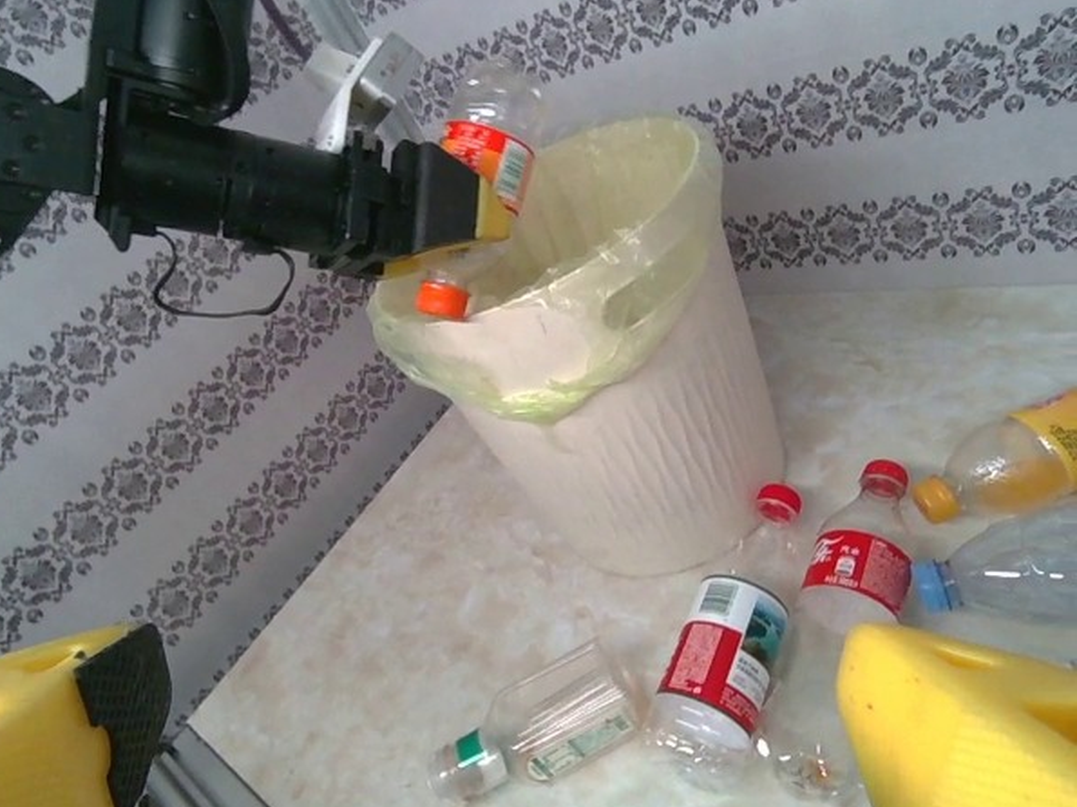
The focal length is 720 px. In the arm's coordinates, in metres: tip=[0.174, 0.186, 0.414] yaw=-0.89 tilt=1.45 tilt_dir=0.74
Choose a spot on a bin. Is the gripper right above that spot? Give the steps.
Bin: pixel (643, 404)
Where the gripper would land: below the image
Error right in the image ~ -0.002 m
Error up in the image ~ 0.333 m
Image right, in the arm's axes = (cos(yaw), sin(yaw)) = (cos(-0.89), sin(-0.89)) = (0.629, -0.777)
Image up, in the arm's axes = (-sin(yaw), cos(yaw)) = (0.777, 0.629)
Move = error right * image right + error up * image up = -0.002 * (0.629, -0.777) + 0.333 * (0.777, 0.629) = (0.257, 0.211) m
New position = tip + move = (0.174, 0.186) + (0.257, 0.211) = (0.431, 0.397) m
Distance to move = sqrt(0.257**2 + 0.211**2) = 0.333 m
Lined up (within 0.02 m)? 0.333 >= 0.02, so no
